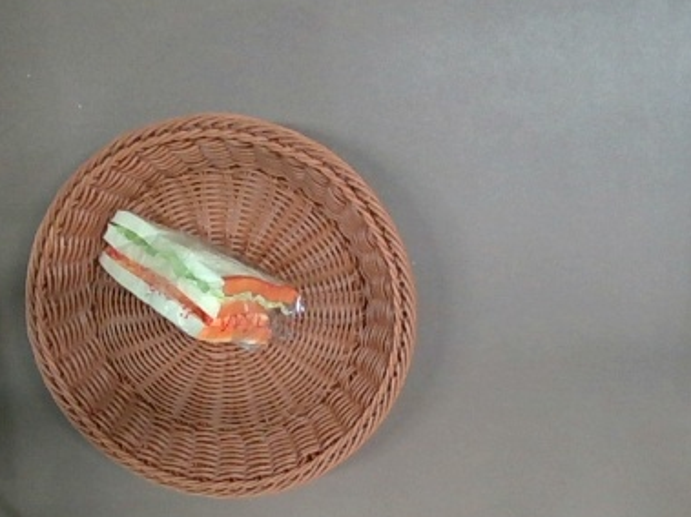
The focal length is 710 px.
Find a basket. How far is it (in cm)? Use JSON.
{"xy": [219, 415], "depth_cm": 59.1}
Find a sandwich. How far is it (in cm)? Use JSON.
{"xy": [195, 277], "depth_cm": 51.2}
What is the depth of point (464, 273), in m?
0.572
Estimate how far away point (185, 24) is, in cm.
52.9
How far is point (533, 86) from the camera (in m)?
0.534
